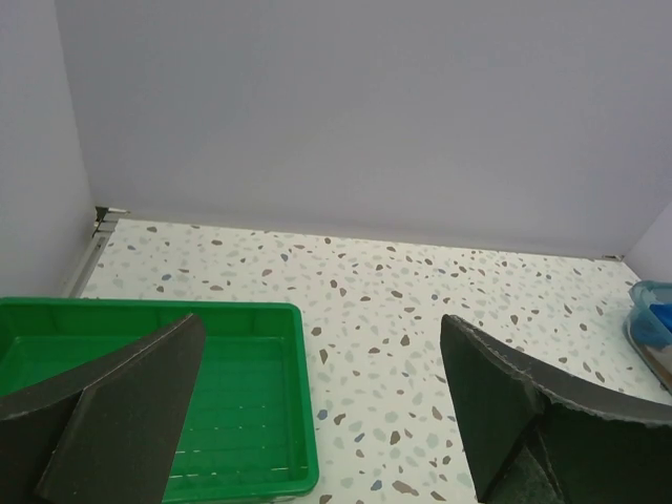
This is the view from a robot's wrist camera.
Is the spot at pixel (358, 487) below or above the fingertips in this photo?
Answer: below
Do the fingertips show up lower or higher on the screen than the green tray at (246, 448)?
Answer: higher
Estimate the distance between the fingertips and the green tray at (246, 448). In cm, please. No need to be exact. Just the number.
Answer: 39
